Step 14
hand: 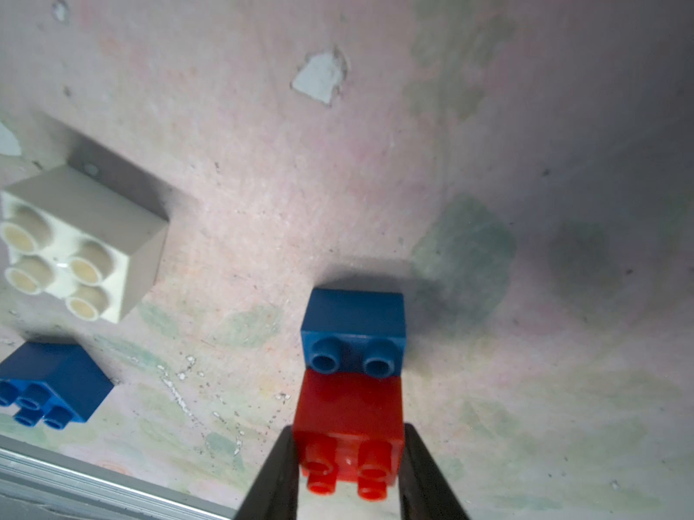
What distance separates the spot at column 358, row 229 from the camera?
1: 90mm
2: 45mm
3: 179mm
1: 90mm

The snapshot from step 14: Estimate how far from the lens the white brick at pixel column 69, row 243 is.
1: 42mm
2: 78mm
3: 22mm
2: 78mm

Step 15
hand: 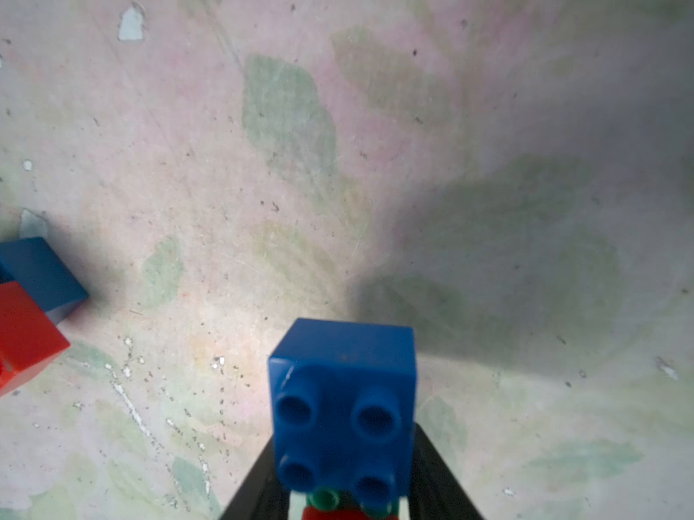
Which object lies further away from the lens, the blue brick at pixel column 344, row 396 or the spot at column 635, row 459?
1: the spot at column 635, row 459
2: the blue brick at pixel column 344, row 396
1: the spot at column 635, row 459

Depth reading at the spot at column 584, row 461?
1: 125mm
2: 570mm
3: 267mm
1: 125mm

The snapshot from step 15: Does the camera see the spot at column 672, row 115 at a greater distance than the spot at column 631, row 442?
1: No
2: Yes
1: No

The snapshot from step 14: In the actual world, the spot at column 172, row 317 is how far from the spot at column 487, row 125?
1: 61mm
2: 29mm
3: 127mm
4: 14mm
3: 127mm

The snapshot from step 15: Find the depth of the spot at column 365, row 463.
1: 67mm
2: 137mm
1: 67mm

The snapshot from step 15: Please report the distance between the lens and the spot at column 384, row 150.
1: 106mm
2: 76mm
1: 106mm

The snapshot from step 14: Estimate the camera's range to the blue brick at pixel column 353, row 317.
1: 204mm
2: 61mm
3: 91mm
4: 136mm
3: 91mm

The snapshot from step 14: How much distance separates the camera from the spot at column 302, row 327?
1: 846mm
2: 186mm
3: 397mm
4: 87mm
4: 87mm

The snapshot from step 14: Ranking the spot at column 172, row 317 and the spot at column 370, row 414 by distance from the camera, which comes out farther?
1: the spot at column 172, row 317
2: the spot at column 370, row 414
1: the spot at column 172, row 317

